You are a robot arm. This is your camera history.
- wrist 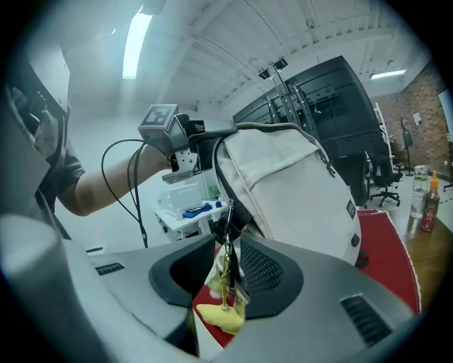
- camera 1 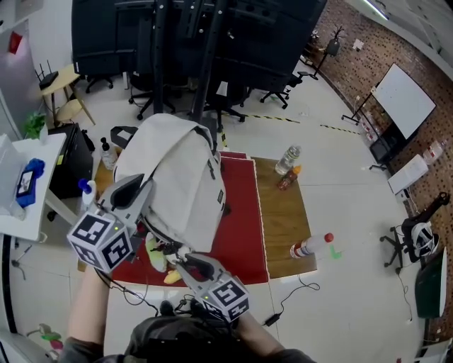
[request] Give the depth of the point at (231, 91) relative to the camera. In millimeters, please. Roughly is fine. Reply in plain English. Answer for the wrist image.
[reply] Seen from the camera, the point at (231, 91) lies at a depth of 2159 millimeters.
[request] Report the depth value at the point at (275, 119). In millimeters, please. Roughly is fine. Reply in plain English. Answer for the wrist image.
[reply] The image puts the point at (275, 119) at a depth of 675 millimeters.
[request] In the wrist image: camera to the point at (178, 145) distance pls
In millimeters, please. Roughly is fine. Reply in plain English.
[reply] The z-distance from the camera to the point at (178, 145) is 171 millimeters.
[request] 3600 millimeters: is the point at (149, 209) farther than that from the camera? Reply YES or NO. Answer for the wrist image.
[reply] NO.
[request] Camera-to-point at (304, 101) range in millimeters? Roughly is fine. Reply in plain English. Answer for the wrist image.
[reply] From where the picture was taken, the point at (304, 101) is about 491 millimeters away.
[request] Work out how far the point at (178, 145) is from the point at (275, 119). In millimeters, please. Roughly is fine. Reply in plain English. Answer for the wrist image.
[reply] The actual distance between the point at (178, 145) and the point at (275, 119) is close to 760 millimeters.
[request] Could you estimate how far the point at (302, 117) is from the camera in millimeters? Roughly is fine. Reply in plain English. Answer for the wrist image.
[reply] The range from the camera to the point at (302, 117) is 581 millimeters.
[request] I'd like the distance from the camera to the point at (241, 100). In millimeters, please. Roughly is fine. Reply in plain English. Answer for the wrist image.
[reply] Looking through the camera, the point at (241, 100) is about 2503 millimeters away.
